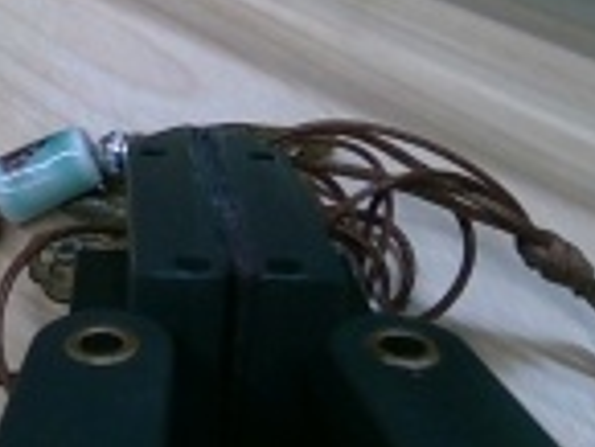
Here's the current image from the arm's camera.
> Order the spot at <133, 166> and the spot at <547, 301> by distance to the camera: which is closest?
spot at <133, 166>
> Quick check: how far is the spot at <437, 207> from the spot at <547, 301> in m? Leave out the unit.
0.019
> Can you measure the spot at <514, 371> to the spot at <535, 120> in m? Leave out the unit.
0.040
